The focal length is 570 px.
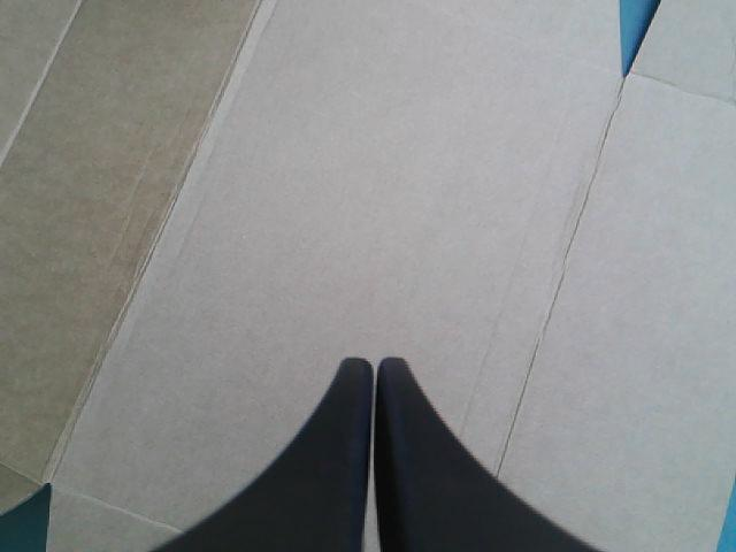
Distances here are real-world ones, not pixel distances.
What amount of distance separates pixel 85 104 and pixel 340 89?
0.128 m

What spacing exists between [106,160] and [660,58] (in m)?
0.280

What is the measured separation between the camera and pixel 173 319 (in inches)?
10.58

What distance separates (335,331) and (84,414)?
12.0cm

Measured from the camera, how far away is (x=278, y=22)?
29.2 centimetres

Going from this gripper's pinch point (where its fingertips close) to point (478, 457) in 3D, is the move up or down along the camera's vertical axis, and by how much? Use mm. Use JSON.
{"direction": "down", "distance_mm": 62}

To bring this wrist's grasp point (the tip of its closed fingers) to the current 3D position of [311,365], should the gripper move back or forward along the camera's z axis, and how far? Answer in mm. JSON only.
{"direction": "forward", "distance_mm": 142}

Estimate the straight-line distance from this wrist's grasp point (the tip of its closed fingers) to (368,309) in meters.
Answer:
0.146

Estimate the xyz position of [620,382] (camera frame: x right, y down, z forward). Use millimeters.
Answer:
(116, 61, 262)

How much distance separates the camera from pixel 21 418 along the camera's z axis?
10.37 inches

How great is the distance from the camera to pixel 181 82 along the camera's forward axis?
0.288 metres

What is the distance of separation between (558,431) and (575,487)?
0.024 meters

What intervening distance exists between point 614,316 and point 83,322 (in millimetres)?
249

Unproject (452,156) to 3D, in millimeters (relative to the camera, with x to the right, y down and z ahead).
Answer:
(42, -45, 280)

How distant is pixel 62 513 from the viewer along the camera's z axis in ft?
0.840

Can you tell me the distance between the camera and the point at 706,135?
0.279 m

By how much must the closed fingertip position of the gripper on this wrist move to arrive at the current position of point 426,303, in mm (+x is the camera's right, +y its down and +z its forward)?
(27, -7, 146)

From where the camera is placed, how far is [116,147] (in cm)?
28.3

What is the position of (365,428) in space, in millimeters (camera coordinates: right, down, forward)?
(0, 29, 91)

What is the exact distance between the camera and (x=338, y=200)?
0.277 metres

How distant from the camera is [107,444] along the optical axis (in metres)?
0.260
